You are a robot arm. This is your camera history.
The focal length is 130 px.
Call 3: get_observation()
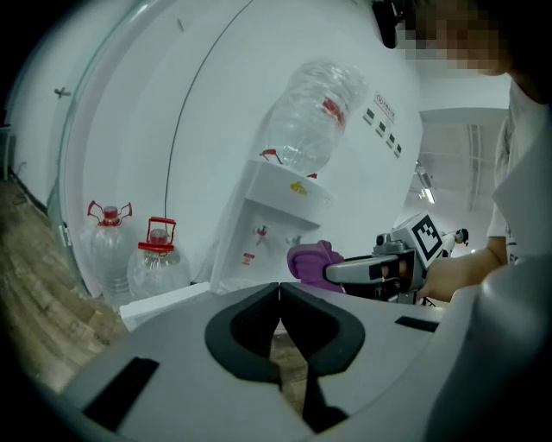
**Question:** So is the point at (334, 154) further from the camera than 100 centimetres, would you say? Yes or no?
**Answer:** No.

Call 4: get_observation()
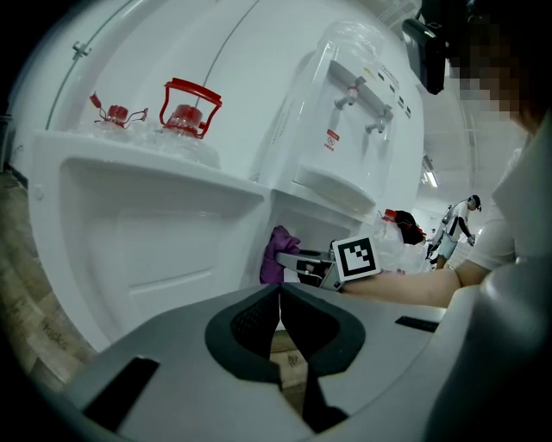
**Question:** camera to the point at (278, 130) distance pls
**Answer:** 35.7 centimetres.

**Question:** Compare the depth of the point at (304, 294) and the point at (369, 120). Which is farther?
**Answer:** The point at (369, 120).

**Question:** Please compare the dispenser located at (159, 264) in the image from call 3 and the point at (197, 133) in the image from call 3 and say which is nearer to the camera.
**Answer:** The dispenser located at (159, 264) in the image from call 3.

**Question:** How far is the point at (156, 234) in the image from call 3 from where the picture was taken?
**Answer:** 33.5 centimetres.

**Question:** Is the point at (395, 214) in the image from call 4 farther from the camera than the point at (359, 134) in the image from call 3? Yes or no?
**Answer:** No.

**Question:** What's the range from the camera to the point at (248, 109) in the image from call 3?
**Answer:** 44.6 centimetres.

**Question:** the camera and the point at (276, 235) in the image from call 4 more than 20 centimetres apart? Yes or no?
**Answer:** Yes.

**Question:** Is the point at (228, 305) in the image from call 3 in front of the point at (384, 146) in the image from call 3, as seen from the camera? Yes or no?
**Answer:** Yes.

